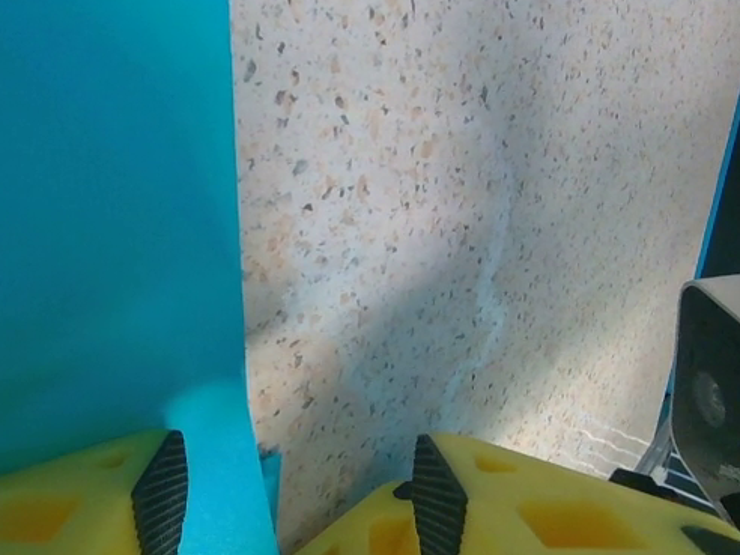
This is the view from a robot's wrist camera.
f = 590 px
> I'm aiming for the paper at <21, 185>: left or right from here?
The paper at <21, 185>? left.
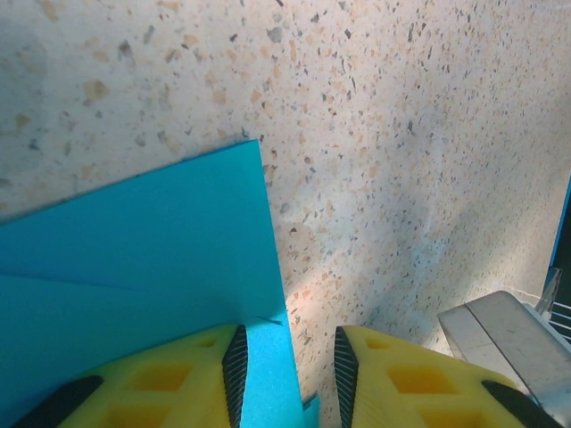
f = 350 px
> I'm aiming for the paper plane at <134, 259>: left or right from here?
The paper plane at <134, 259>? left.
